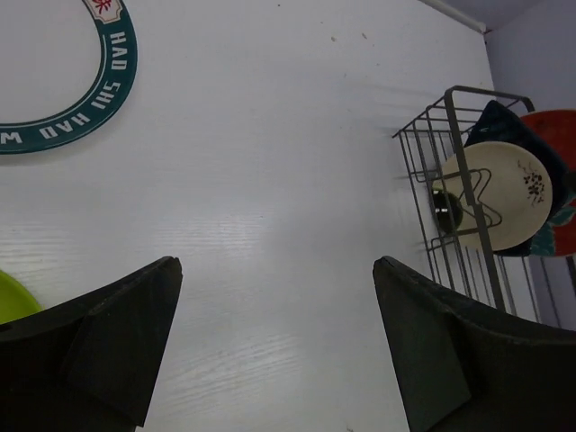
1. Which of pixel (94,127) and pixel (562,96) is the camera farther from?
pixel (562,96)
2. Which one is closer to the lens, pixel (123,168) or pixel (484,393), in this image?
pixel (484,393)
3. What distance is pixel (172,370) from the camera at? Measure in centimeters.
28.8
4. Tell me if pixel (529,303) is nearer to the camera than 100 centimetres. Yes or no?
Yes
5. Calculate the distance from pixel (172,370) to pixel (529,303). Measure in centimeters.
66.3
